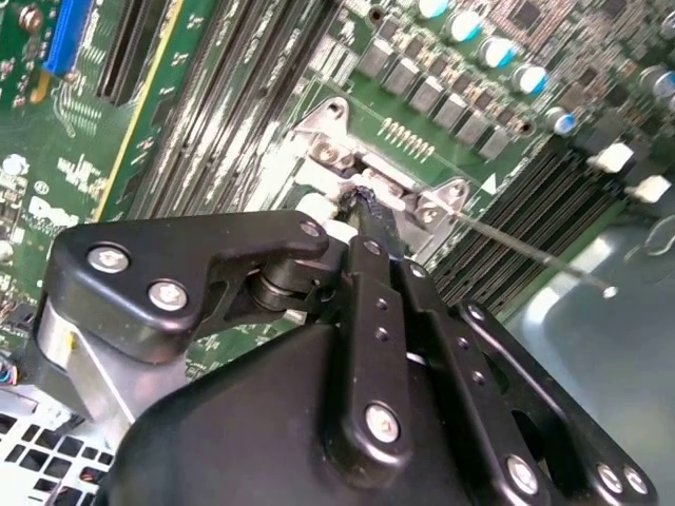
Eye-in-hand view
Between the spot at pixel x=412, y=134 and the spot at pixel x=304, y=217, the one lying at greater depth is the spot at pixel x=412, y=134.
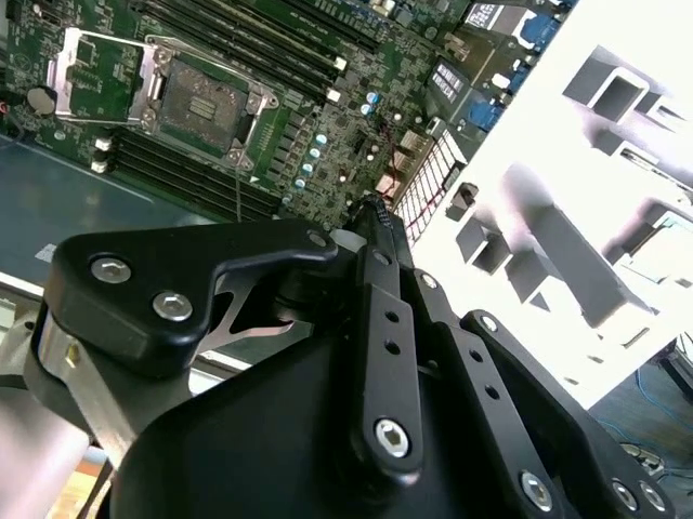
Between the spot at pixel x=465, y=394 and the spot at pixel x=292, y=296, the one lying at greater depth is the spot at pixel x=292, y=296.
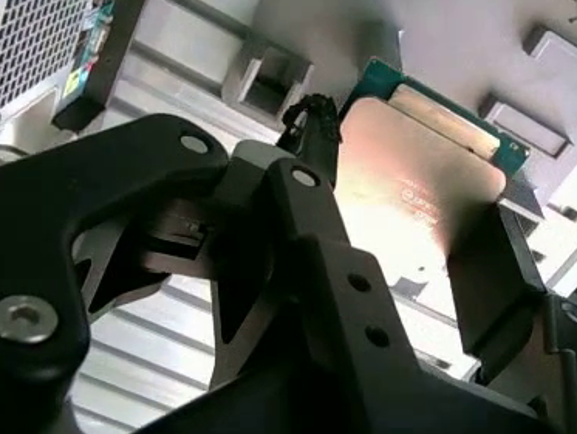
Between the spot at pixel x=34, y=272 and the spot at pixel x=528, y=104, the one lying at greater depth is the spot at pixel x=528, y=104.
